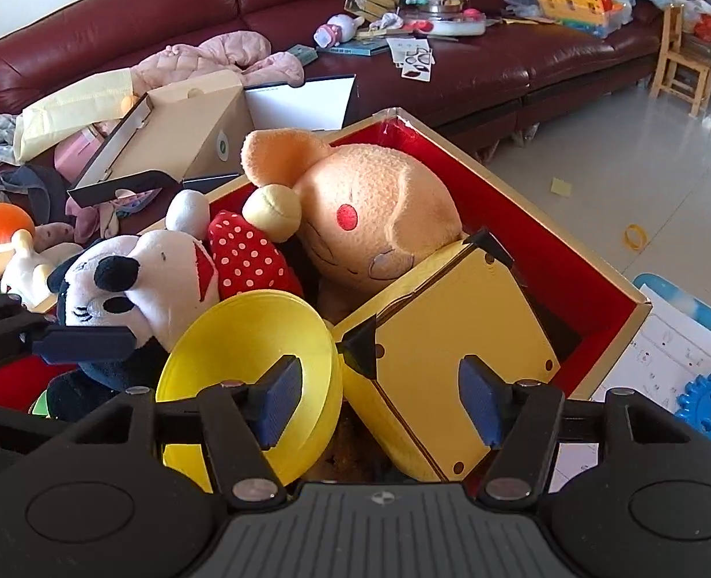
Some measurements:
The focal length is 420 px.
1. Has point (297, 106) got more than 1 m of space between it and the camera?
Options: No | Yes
No
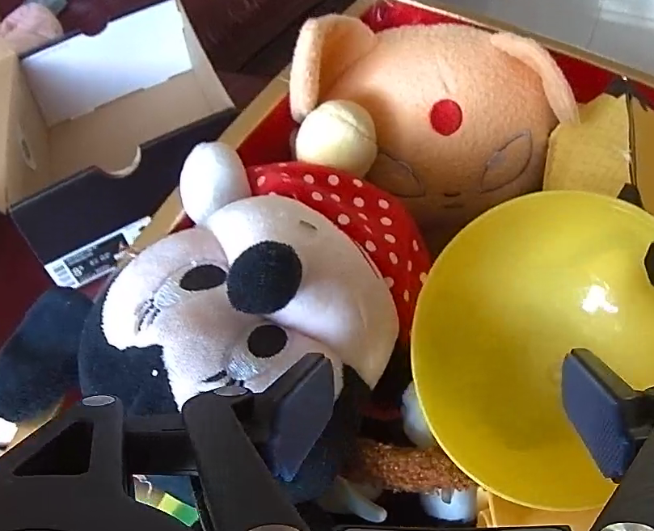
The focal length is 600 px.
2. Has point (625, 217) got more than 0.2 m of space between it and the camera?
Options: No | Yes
No
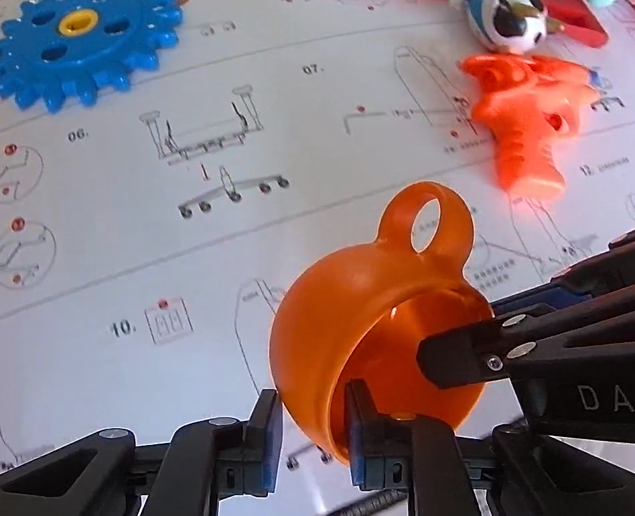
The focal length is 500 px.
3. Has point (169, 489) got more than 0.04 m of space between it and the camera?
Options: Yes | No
Yes
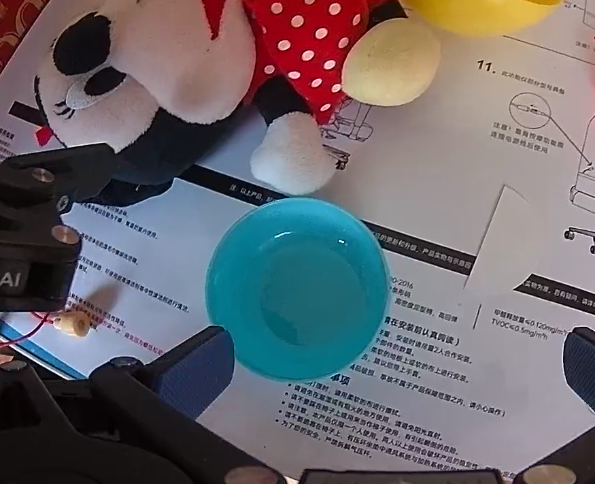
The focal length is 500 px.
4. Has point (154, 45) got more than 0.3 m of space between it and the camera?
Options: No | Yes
No
